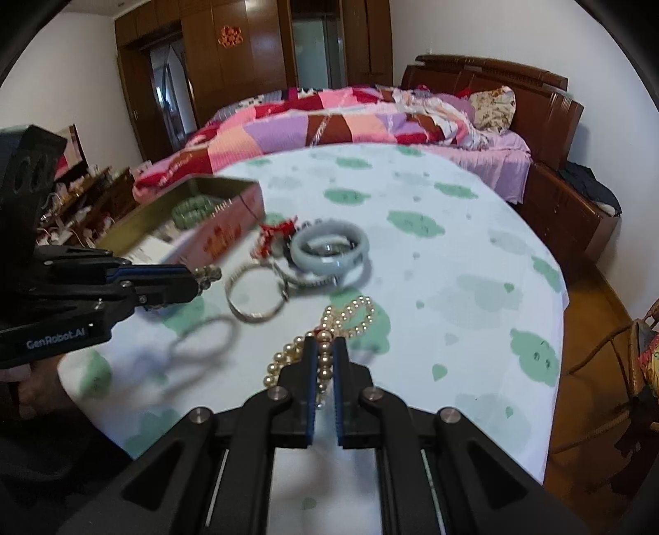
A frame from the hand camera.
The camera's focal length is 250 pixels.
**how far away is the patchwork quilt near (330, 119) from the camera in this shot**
~88.5 centimetres

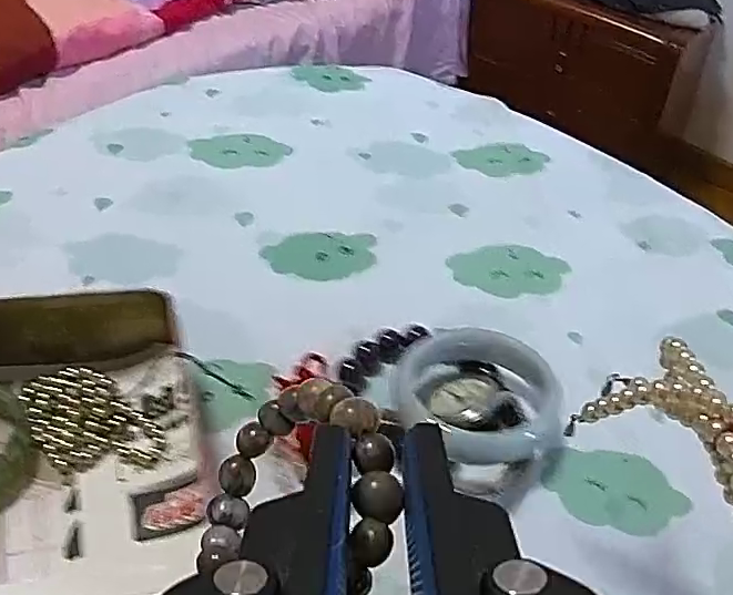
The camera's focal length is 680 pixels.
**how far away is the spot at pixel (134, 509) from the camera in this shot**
~24.7 centimetres

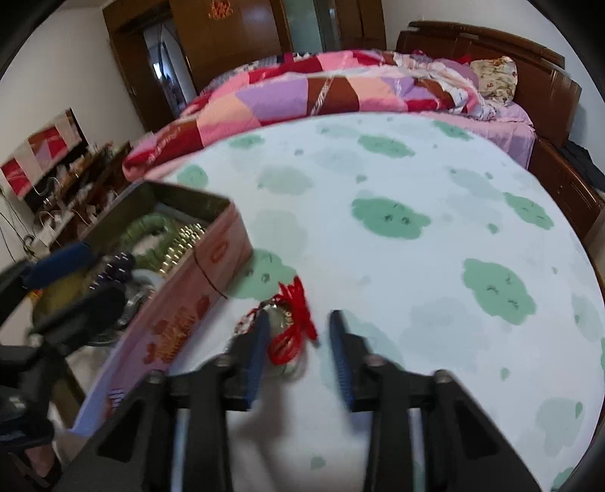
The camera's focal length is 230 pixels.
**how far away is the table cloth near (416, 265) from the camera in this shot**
~14.4 centimetres

